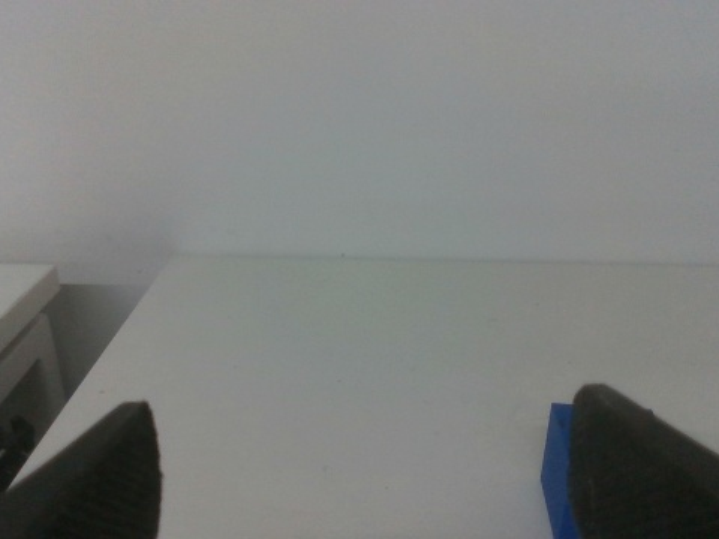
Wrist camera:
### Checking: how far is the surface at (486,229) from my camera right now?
Approximately 25.0 inches.

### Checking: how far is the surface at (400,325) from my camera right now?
Approximately 21.4 inches.

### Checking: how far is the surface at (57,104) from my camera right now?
Approximately 23.7 inches.

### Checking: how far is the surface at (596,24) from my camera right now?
Approximately 21.7 inches.

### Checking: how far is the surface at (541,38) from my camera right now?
Approximately 22.0 inches.

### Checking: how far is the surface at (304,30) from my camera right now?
Approximately 22.2 inches.

